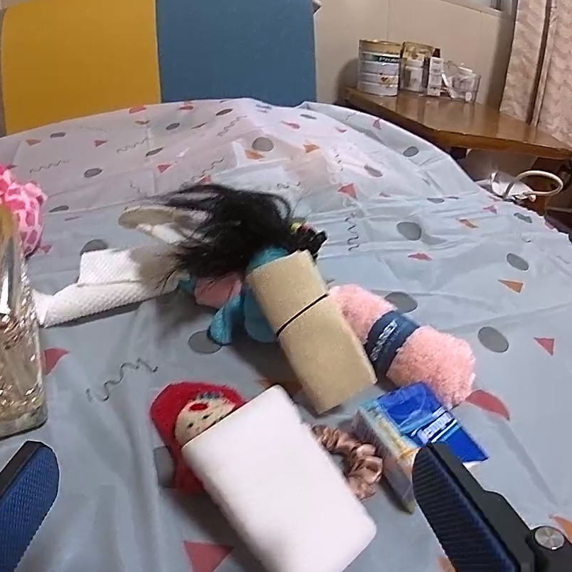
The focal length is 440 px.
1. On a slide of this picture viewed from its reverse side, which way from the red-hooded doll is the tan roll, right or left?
Left.
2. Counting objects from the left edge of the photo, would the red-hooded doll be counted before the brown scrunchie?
Yes.
